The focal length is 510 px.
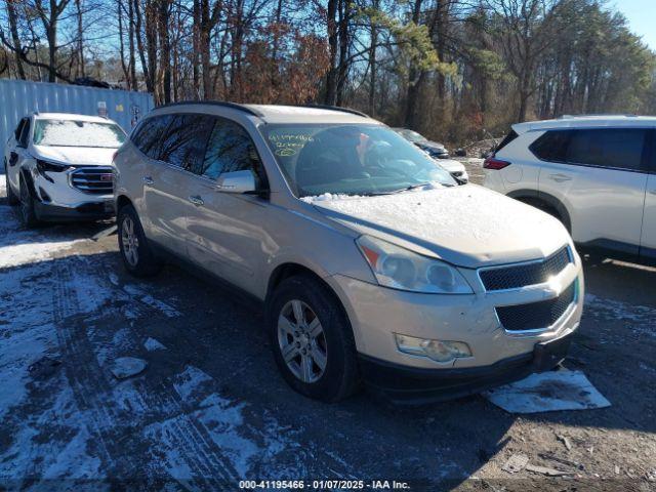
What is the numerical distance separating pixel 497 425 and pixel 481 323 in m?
0.82

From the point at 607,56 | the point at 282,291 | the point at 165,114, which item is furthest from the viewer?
the point at 607,56

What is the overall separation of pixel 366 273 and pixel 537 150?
459 centimetres

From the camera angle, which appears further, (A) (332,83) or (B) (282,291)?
(A) (332,83)

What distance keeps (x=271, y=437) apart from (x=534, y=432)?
1.56 metres

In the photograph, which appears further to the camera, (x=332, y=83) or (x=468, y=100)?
(x=468, y=100)

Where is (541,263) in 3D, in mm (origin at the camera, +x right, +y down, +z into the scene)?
(1254, 105, 3010)

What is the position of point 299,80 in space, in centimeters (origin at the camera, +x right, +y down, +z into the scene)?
(-86, -504, 1562)

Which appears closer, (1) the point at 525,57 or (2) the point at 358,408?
(2) the point at 358,408

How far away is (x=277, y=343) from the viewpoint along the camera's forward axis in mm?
3492

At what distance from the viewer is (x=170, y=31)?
1588 centimetres

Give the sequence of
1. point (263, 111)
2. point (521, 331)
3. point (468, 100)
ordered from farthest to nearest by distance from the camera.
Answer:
point (468, 100) → point (263, 111) → point (521, 331)

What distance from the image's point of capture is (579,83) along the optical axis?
5331 cm

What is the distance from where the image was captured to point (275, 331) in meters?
3.49

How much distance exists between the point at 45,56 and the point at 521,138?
3386 cm

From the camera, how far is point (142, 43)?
20.1 m

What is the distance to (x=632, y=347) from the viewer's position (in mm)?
4195

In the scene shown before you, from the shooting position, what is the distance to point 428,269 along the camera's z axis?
2773mm

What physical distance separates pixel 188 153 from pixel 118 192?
67.5 inches

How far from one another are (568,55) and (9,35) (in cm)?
4136

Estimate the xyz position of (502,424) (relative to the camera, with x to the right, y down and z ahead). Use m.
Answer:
(1.06, 1.09, 3.12)

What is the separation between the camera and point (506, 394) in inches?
135

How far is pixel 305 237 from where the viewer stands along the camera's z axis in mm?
3186
